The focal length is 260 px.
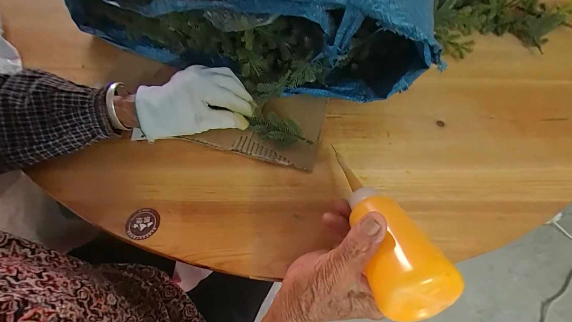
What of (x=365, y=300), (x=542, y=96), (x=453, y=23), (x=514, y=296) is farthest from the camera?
(x=514, y=296)

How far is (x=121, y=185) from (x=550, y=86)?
647 millimetres

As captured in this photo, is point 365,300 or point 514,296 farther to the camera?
point 514,296

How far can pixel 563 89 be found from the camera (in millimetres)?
415

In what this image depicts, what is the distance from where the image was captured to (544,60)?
1.467 ft

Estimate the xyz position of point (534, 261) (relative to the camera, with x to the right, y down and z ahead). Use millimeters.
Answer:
(912, 368, 950)

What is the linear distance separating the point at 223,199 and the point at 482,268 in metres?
1.047

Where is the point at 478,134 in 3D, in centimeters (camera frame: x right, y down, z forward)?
(27.0, -3.8, 36.4)

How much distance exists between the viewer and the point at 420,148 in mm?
348

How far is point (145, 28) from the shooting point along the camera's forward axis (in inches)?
14.34

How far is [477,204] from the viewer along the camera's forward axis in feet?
1.015

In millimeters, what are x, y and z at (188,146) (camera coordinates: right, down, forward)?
(-122, -18, 325)

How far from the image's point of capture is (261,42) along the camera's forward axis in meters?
0.351

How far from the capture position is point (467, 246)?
283 mm

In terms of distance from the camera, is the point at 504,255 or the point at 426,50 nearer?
the point at 426,50

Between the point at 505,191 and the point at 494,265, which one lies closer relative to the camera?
the point at 505,191

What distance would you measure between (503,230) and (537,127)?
0.196 metres

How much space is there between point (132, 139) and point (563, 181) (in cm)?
54.7

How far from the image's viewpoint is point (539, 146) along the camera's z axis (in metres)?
0.359

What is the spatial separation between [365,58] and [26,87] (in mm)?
405

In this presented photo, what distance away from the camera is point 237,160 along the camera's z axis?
320 millimetres

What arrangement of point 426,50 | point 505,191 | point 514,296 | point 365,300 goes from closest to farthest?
point 365,300
point 426,50
point 505,191
point 514,296

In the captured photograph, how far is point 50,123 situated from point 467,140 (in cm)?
50.6
